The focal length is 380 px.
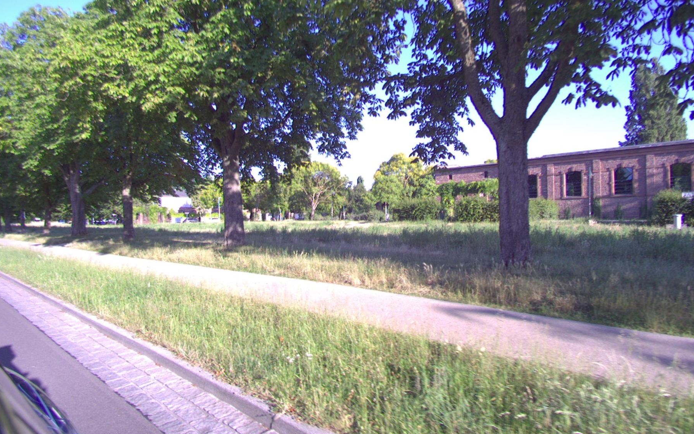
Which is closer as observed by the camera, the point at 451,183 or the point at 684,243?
the point at 684,243

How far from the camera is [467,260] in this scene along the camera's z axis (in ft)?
23.5

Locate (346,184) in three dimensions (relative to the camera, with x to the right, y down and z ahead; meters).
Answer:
(-0.09, -4.89, 59.22)

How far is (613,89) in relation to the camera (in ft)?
20.2

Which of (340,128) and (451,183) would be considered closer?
(340,128)

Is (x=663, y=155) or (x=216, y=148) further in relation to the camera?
(x=663, y=155)

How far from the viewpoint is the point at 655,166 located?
35378mm

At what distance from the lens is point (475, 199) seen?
1251 inches

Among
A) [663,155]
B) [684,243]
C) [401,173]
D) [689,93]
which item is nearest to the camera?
[689,93]

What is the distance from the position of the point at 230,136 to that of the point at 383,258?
842cm

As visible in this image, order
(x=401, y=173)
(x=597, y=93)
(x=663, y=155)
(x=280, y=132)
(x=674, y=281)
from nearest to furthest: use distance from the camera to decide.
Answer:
(x=674, y=281), (x=597, y=93), (x=280, y=132), (x=663, y=155), (x=401, y=173)

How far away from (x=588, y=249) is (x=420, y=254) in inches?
138

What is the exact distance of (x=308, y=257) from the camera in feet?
28.5

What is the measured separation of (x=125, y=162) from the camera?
64.6 feet

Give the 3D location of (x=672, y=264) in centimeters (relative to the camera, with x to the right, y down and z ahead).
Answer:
(499, 70, 590)

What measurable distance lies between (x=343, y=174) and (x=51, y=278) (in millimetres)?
50695

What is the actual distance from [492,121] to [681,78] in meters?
2.75

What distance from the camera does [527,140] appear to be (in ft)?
23.7

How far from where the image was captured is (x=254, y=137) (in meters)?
14.1

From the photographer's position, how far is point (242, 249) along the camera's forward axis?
10.5m

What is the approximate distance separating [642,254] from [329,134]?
32.8ft

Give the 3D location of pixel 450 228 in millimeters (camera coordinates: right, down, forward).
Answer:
(3540, 401, 13217)

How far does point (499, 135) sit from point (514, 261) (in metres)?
2.30
